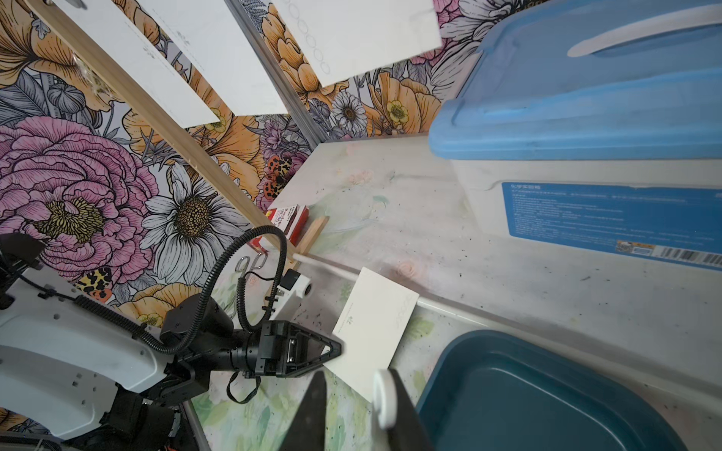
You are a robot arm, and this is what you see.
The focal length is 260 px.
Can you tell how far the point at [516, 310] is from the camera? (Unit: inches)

Roughly 12.3 in from the viewpoint.

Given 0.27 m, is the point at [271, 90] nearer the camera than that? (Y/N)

Y.

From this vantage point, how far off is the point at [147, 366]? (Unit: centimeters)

The camera is 29.2 cm from the point at [147, 366].

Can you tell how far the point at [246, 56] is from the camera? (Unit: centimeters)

About 19.4 cm.

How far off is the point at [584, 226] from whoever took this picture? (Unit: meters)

Depth: 0.275 m.

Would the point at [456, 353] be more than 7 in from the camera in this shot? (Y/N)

Y.

